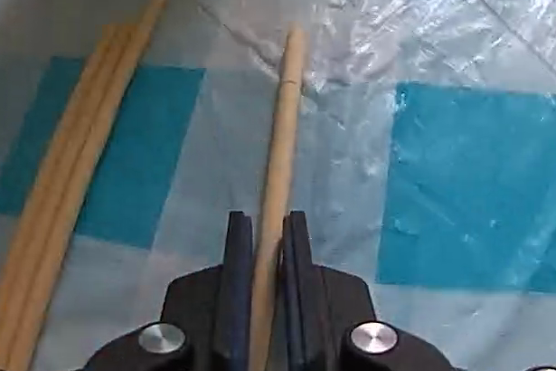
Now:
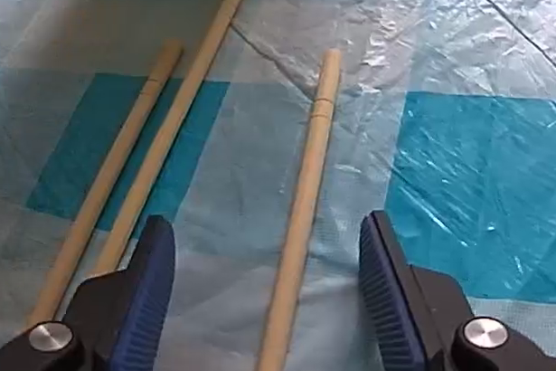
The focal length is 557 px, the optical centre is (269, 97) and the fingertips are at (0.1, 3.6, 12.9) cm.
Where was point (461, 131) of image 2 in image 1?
[455, 124]
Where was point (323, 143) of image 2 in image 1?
[292, 132]
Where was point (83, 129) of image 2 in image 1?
[43, 120]
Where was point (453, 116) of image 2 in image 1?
[446, 108]
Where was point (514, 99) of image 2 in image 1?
[505, 93]
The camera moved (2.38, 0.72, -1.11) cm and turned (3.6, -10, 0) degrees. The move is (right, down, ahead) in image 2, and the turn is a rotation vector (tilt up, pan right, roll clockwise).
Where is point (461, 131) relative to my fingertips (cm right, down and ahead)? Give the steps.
Match in image 1: (455, 124)
Lens distortion: small
Corrected for the turn = (455, 124) rotated by (-3.6, 10, 0) degrees = (572, 163)
Shift in x = 572 − 461 = 111 px
Pixels from centre = 572 − 269 = 303 px
Depth = (focal length × move right − pixels from centre × move ahead) ÷ shift = (557 × 2.38 − 303 × (-1.11)) ÷ 111 = (1325.66 − (-336.33)) ÷ 111 = 1661.99 ÷ 111 = 15.0 cm
Right of the camera ≈ 5.4 cm
Down from the camera ≈ 1.0 cm
Offset = (right, down, depth) − fingertips = (5.4, 1.0, 15.0) − (0.1, 3.6, 12.9) = (5.3, -2.6, 2.1) cm
Between the fingers? no
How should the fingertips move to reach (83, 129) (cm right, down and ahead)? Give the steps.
Match in image 1: (43, 120)
Lens distortion: significant, but it mostly cancels in the depth
Corrected for the turn = (43, 120) rotated by (-3.6, 10, 0) degrees = (149, 153)
Shift in x = 149 − 83 = 66 px
Pixels from centre = 149 − 269 = -120 px
Depth = (focal length × move right − pixels from centre × move ahead) ÷ shift = (557 × 2.38 − (-120) × (-1.11)) ÷ 66 = (1325.66 − 133.2) ÷ 66 = 1192.46 ÷ 66 = 18.1 cm
Right of the camera ≈ -6.3 cm
Down from the camera ≈ 1.1 cm
Offset = (right, down, depth) − fingertips = (-6.3, 1.1, 18.1) − (0.1, 3.6, 12.9) = (-6.4, -2.5, 5.2) cm
Between the fingers? no
